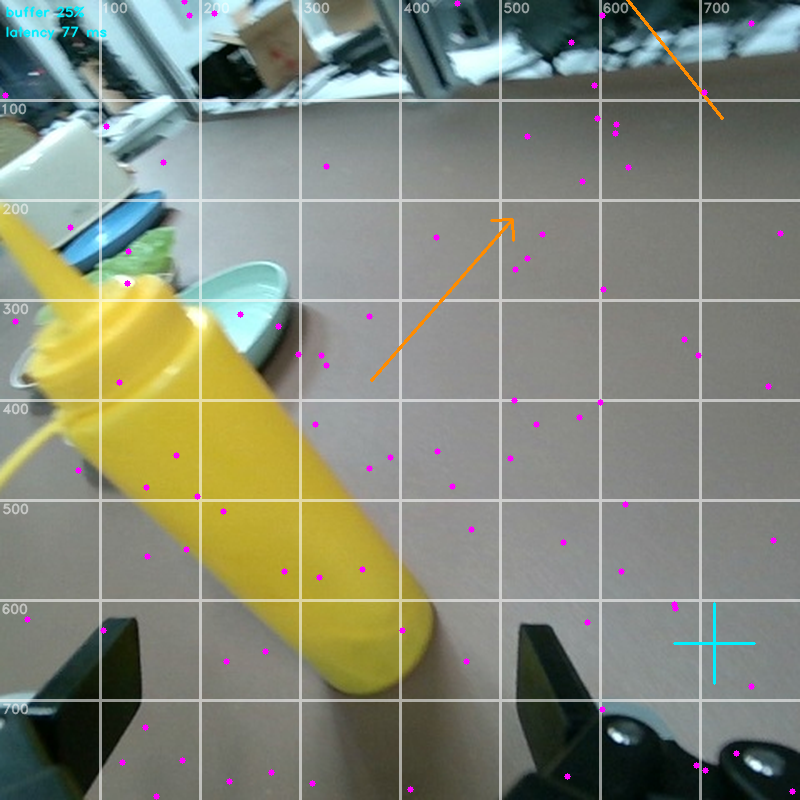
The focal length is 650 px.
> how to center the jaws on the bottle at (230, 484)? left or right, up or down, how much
25 mm to the left / 40 mm up
